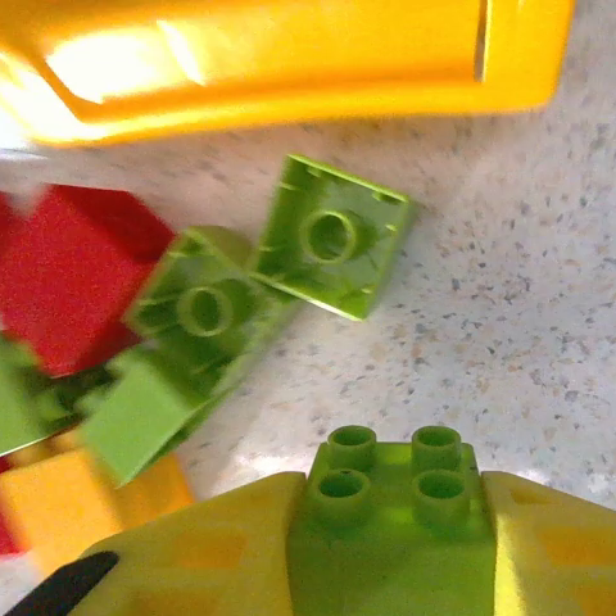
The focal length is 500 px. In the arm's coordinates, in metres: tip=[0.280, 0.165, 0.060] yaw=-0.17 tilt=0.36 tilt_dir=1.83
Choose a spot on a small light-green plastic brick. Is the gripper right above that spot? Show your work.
Small light-green plastic brick: pixel (390, 498)
Spot straight below the gripper: (391, 499)
Error right in the picture ≈ 0.001 m
Error up in the picture ≈ 0.005 m
Picture right, in the arm's axes = (cos(yaw), sin(yaw)) = (cos(-0.17), sin(-0.17)) = (0.986, -0.169)
Picture up, in the arm's axes = (-sin(yaw), cos(yaw)) = (0.169, 0.986)
Move = error right · picture right + error up · picture up = 0.001 · (0.986, -0.169) + 0.005 · (0.169, 0.986) = (0.002, 0.005) m
Goal = tip + move = (0.280, 0.165) + (0.002, 0.005) = (0.282, 0.170) m
Distance to move = √(0.002² + 0.005²) = 0.005 m
Lined up (within 0.02 m)? 0.005 < 0.02, so yes
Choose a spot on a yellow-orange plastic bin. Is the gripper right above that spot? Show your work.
Yellow-orange plastic bin: pixel (293, 66)
Spot straight below the gripper: (391, 499)
Error right in the picture ≈ -0.020 m
Error up in the picture ≈ 0.083 m
Picture right, in the arm's axes = (cos(yaw), sin(yaw)) = (cos(-0.17), sin(-0.17)) = (0.986, -0.169)
Picture up, in the arm's axes = (-sin(yaw), cos(yaw)) = (0.169, 0.986)
Move = error right · picture right + error up · picture up = -0.020 · (0.986, -0.169) + 0.083 · (0.169, 0.986) = (-0.006, 0.085) m
Goal = tip + move = (0.280, 0.165) + (-0.006, 0.085) = (0.274, 0.250) m
Distance to move = √((-0.006)² + 0.085²) = 0.085 m
Lined up (within 0.02 m)? 0.085 ≥ 0.02, so no
